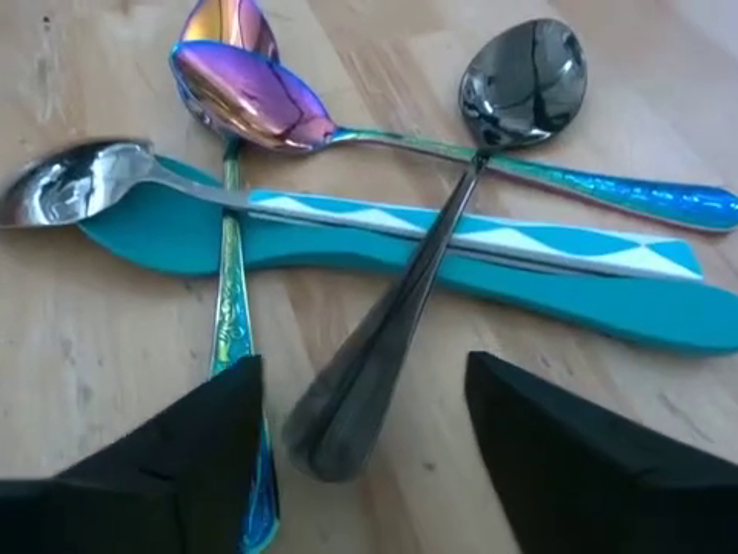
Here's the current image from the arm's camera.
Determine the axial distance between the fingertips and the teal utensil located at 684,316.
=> 1.2 cm
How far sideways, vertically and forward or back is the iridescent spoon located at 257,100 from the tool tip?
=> left by 2.7 cm / up by 5.5 cm / forward by 5.7 cm
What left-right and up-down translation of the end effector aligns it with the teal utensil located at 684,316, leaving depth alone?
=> right by 7.8 cm / up by 0.7 cm
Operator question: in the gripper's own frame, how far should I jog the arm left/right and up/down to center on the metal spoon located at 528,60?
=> right by 5.6 cm / up by 6.7 cm
